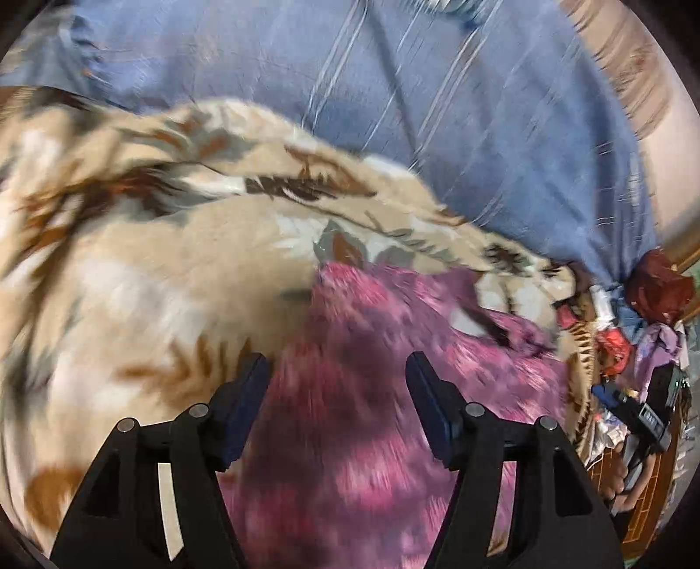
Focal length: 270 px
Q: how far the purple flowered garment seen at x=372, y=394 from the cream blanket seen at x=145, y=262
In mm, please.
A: 166 mm
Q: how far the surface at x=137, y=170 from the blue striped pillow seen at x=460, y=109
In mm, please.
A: 346 mm
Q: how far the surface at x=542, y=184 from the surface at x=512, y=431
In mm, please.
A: 421 mm
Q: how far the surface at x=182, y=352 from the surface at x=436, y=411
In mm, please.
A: 153 mm
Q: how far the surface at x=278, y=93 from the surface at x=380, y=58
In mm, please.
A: 119 mm
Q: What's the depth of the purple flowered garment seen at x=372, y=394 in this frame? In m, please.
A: 0.163 m
